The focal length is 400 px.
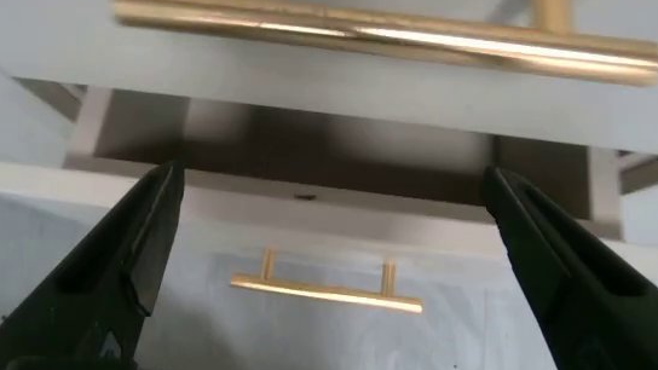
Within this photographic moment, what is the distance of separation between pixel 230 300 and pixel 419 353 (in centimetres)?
32.6

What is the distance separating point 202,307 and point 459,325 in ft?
1.421

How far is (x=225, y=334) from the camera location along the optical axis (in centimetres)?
66.0

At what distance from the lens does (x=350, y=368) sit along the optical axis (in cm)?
65.0

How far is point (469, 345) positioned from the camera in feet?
2.178

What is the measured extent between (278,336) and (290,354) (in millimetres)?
35

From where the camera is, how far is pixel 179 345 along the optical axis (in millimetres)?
645

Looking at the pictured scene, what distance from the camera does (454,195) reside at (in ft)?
1.320

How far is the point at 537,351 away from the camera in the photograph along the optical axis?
26.17 inches

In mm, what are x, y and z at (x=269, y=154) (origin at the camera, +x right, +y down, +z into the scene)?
(-62, -31, 405)

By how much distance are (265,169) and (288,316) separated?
0.354m

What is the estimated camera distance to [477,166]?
1.337 ft

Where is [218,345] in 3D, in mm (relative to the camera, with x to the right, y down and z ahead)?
(-185, 268, 652)

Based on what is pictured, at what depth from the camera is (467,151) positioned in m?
0.410

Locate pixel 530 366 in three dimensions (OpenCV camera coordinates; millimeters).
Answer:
(325, 295, 655)

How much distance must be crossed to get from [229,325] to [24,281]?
37.0 centimetres

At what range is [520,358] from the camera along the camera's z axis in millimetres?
659

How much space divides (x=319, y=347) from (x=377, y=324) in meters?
0.104
